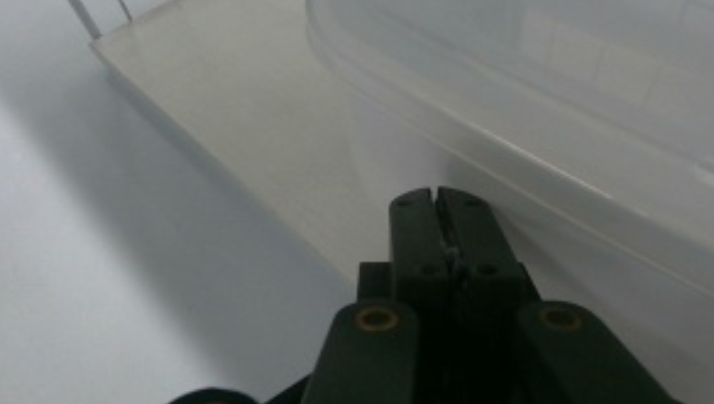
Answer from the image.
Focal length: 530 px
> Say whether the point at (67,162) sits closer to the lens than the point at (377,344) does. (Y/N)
N
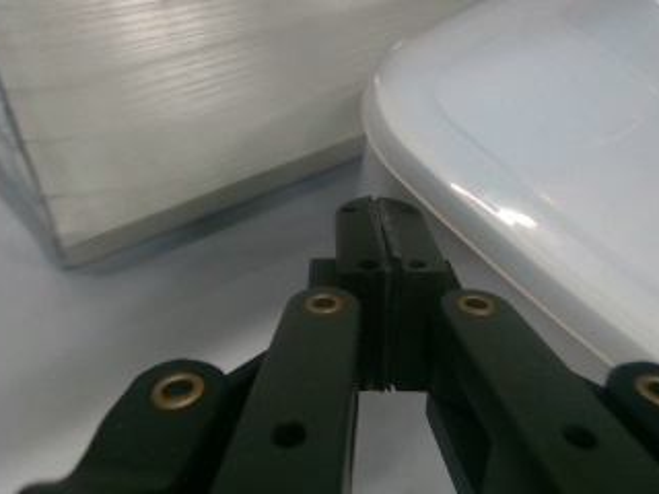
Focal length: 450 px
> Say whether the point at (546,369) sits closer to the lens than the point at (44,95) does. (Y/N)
Y
